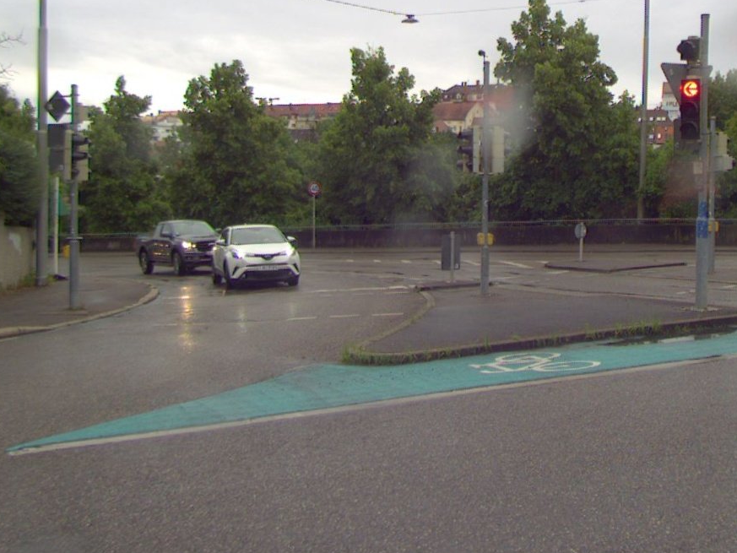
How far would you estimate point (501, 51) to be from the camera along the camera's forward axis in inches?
1331

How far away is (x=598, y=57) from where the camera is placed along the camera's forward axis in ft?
109

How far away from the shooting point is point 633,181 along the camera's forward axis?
31452mm

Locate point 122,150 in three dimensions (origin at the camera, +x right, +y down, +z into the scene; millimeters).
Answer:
(-14301, -7149, 49855)

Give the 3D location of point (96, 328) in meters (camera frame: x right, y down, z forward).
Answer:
(-3.77, 0.67, 12.15)

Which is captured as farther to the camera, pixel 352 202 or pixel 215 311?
pixel 352 202

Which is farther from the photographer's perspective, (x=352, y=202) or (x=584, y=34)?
(x=352, y=202)

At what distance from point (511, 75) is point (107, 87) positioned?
2688cm

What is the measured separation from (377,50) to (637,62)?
545 inches

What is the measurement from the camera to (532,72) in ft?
102

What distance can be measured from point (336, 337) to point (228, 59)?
1483 inches

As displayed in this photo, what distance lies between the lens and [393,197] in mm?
39368

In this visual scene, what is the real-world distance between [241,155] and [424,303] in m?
33.8

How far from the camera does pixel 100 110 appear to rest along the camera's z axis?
48953 mm

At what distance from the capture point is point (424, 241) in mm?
36093

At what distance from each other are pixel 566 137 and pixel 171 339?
970 inches

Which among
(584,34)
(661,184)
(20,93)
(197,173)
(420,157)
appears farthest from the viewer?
(20,93)

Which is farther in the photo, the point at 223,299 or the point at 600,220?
the point at 600,220

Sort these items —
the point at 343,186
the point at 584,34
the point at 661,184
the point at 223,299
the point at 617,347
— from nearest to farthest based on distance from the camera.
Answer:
the point at 617,347 → the point at 223,299 → the point at 661,184 → the point at 584,34 → the point at 343,186

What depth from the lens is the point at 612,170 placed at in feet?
105

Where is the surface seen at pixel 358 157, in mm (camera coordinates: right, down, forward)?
(-431, -5450, 39464)

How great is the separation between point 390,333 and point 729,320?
4631mm

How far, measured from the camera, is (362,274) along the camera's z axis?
2116 centimetres
